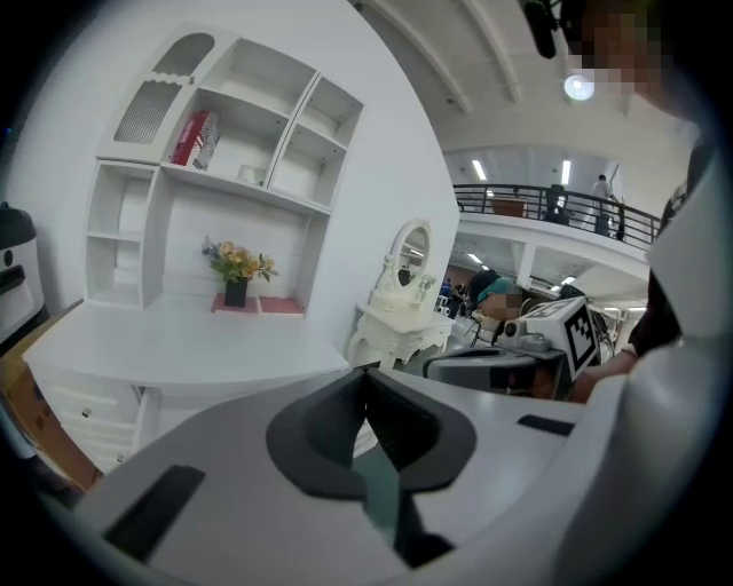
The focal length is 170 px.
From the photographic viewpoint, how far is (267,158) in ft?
2.147

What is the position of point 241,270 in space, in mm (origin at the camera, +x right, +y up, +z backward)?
(-449, 68, -544)

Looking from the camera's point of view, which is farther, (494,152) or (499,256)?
(499,256)

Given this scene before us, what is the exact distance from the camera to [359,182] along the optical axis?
102.3 centimetres

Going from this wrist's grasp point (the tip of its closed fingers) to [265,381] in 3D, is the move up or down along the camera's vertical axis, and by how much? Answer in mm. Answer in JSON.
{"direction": "down", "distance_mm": 186}

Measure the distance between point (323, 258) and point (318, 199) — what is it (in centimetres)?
31.6

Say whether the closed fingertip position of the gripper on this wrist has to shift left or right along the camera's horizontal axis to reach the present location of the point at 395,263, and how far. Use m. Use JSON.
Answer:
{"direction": "right", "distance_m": 0.248}

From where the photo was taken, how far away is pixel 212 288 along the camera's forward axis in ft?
2.214

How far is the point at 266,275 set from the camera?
25.16 inches

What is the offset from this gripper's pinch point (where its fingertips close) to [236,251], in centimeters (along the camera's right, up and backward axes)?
(-46.6, 19.0, -41.4)

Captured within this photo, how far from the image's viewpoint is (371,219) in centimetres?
118.7

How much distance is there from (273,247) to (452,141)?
5.305 meters

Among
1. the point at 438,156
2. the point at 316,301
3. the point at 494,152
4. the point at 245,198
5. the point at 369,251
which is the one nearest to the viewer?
the point at 245,198

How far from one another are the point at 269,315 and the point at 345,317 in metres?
0.660

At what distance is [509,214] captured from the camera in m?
3.251

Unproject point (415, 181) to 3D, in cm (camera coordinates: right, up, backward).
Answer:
(44.5, 96.6, -135.8)

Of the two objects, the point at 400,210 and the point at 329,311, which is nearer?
the point at 329,311

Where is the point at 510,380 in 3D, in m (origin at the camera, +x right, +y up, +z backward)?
(0.121, -0.076, -0.108)

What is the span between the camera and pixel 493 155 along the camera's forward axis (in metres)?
3.116

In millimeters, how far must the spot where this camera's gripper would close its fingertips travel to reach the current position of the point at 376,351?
1652

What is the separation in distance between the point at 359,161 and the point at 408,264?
102.4 centimetres

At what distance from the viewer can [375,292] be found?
1394mm

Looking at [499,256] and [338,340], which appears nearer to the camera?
[338,340]

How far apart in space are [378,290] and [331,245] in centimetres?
55.8

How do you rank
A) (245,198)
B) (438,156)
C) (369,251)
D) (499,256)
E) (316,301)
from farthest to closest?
(499,256), (438,156), (369,251), (316,301), (245,198)

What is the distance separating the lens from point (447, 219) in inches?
75.04

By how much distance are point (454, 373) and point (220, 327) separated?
696mm
